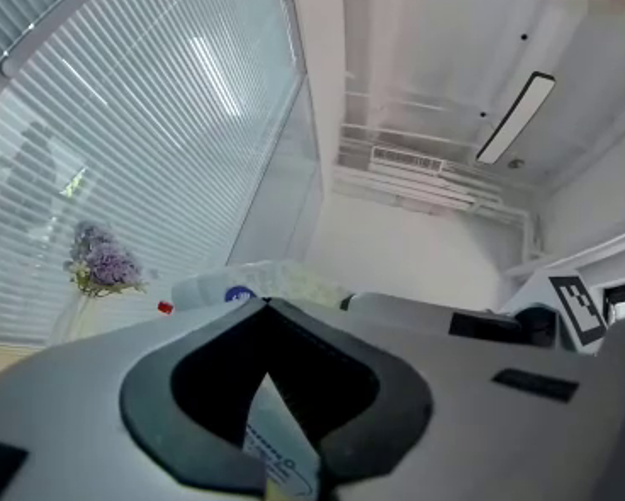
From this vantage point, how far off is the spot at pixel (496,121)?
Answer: About 8.8 ft.
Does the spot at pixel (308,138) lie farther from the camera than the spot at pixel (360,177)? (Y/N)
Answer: N.
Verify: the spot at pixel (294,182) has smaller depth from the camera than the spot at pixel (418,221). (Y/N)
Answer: Y.
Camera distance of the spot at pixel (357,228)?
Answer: About 12.3 ft.
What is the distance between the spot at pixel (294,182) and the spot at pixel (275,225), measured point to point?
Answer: About 1.3 ft.
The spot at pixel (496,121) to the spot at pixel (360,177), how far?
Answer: About 6.5 ft.
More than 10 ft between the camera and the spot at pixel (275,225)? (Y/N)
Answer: N.
